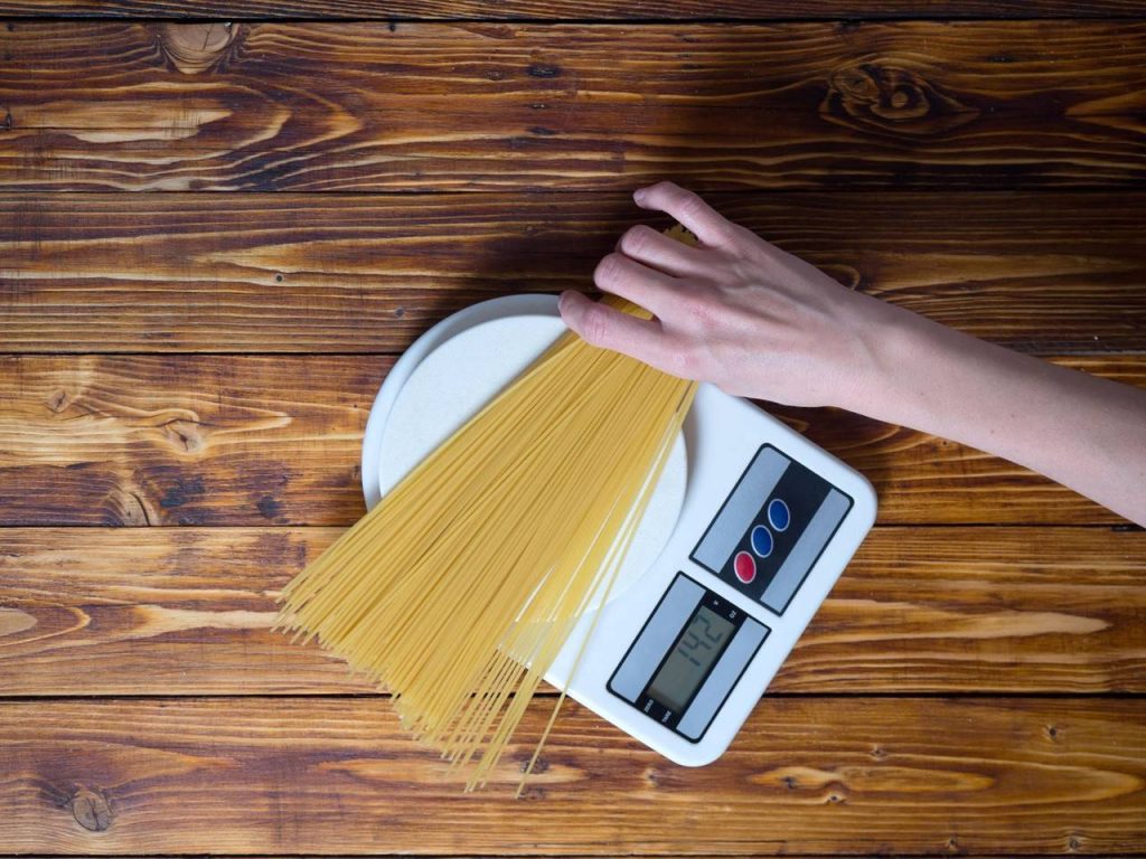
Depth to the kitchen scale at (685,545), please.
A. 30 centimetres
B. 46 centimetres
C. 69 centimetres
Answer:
C
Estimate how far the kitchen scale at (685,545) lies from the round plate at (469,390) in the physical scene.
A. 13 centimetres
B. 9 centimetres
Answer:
A
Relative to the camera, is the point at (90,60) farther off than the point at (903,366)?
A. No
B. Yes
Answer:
B
